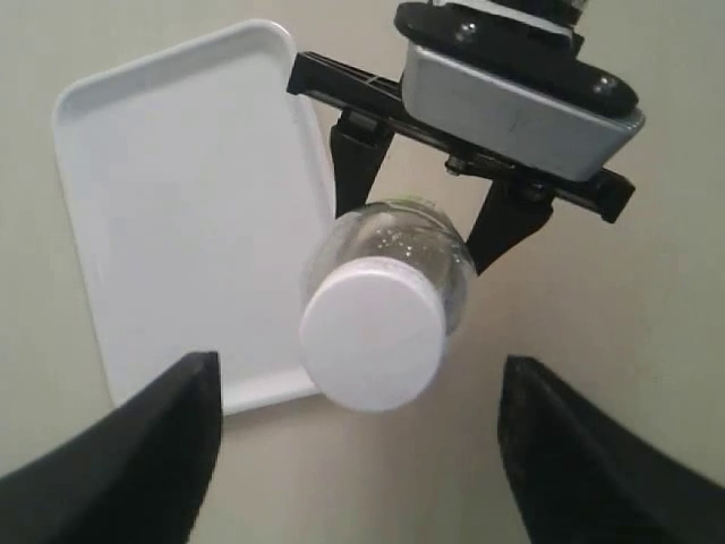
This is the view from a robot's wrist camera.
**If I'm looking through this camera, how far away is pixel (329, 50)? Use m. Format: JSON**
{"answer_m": 0.393}

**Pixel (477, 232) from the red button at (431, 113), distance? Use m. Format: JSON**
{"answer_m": null}

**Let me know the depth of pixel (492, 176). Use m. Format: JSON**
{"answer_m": 0.249}

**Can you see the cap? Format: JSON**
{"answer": true}

